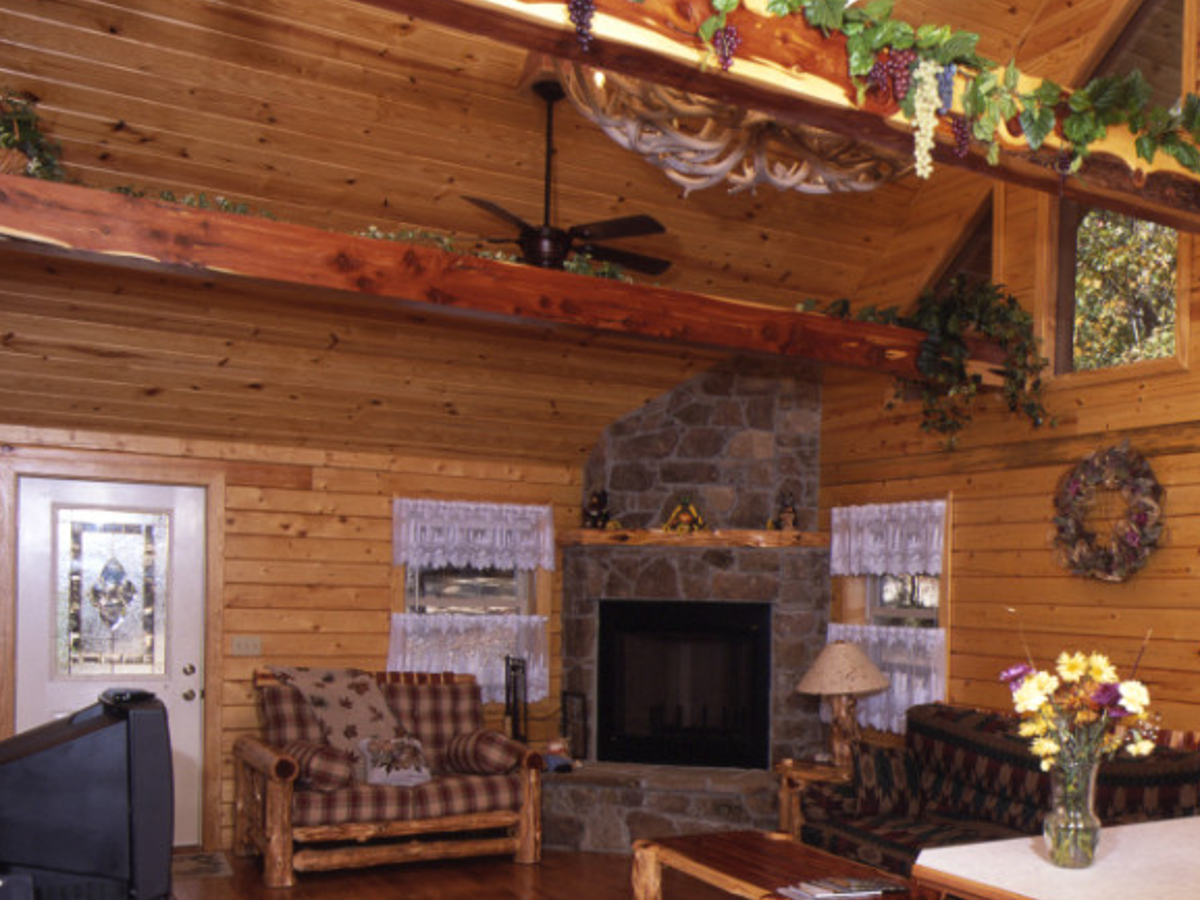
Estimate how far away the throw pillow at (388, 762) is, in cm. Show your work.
Opposite edges: (355, 765), (429, 765)
Physical size: about 37.2 cm
Size in pixels = 429 - 355 = 74 px
Focal length: about 1290 px
Distance from the camera = focal length * physical size / size in pixels = 1290 * 37.2 / 74 = 648.5 cm
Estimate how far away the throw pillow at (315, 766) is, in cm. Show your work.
Opposite edges: (284, 751), (353, 759)
Physical size: about 33.8 cm
Size in pixels = sqrt((353 - 284)^2 + (759 - 751)^2) = 69 px
Distance from the camera = focal length * physical size / size in pixels = 1290 * 33.8 / 69 = 631.9 cm
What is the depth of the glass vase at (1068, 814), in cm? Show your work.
Opposite edges: (1071, 760), (1071, 869)
Physical size: about 24.0 cm
Size in pixels = 869 - 760 = 109 px
Distance from the camera = focal length * physical size / size in pixels = 1290 * 24.0 / 109 = 284.0 cm
